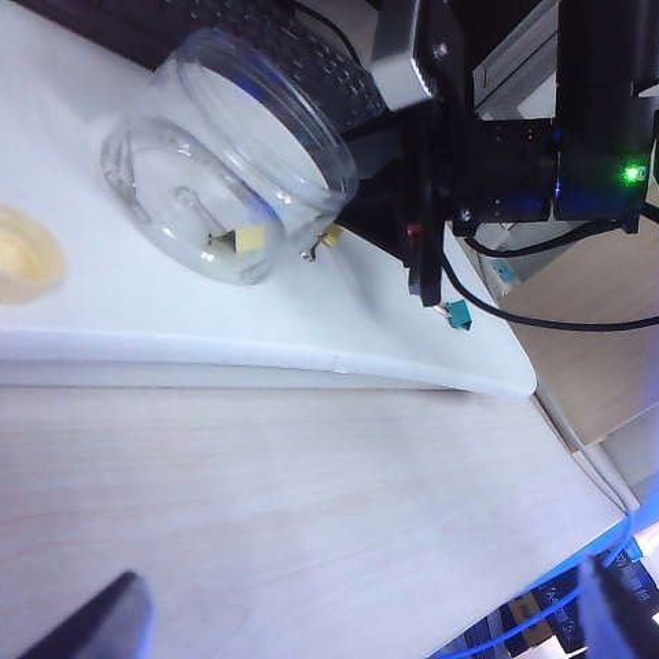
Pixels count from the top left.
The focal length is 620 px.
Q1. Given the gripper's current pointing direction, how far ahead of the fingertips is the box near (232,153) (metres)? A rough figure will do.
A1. Approx. 0.19 metres.

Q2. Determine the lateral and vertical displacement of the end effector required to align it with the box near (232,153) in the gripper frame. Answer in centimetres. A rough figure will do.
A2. The gripper should go 7 centimetres to the left and 2 centimetres up.

